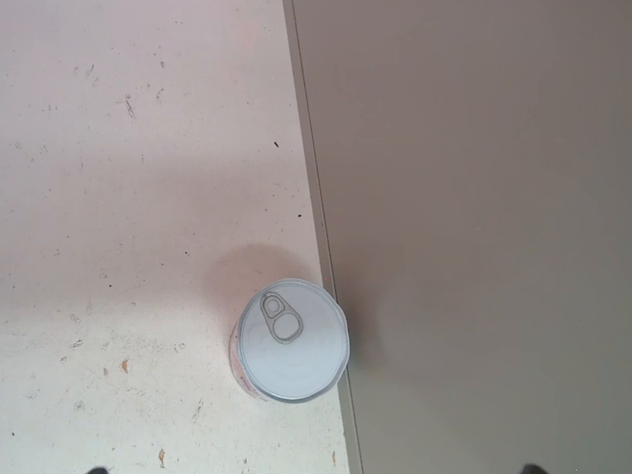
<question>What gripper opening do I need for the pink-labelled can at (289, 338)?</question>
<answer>approx. 3.0 inches</answer>
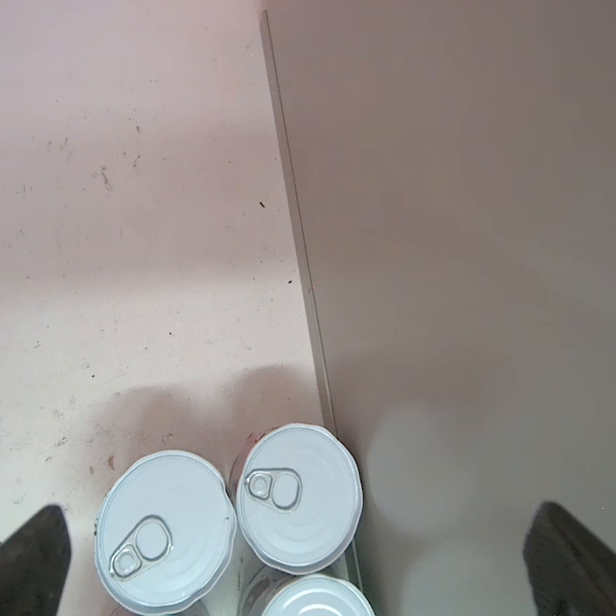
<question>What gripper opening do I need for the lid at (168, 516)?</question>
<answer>approx. 2.9 inches</answer>
